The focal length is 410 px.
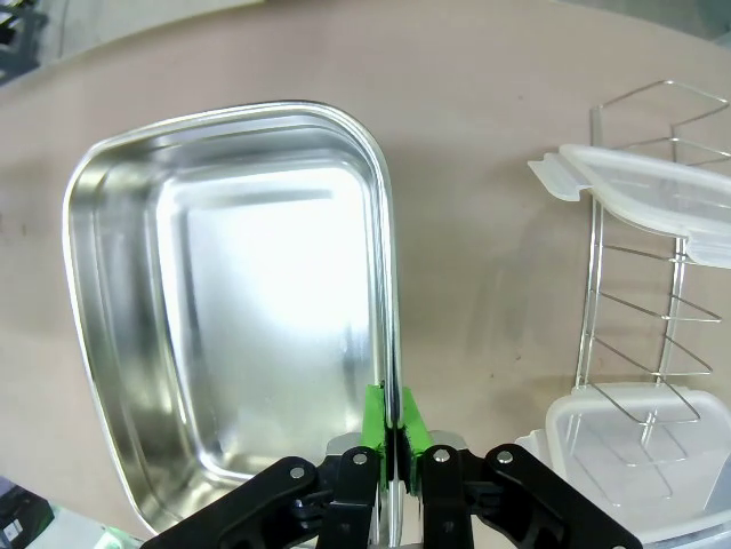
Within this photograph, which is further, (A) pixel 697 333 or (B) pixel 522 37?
(A) pixel 697 333

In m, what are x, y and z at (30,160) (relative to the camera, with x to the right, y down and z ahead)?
(-0.383, -0.140, 0.346)

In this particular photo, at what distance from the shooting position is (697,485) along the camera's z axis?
236mm

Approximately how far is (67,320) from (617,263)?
544 millimetres

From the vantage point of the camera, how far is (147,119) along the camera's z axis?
1.061 feet

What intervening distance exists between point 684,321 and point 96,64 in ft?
2.055

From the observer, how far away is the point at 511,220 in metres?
0.305

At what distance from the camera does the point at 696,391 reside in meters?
0.287

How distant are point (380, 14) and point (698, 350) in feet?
1.365

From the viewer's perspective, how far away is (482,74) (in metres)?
0.288

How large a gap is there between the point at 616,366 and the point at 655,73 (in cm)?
26.3

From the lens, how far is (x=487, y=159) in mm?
299

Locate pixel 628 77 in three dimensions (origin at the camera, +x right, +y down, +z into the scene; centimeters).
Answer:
(22.4, -17.5, 27.0)

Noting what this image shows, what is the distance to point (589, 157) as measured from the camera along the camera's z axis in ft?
0.832

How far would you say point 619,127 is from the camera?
11.01 inches

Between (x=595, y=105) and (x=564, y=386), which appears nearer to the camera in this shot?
(x=595, y=105)

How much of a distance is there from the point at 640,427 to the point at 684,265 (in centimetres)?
15.7

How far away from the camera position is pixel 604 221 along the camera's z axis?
29.5 cm

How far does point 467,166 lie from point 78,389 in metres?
0.469

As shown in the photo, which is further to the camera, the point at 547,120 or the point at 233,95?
the point at 233,95

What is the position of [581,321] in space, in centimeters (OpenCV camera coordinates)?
(18.0, 3.2, 31.2)
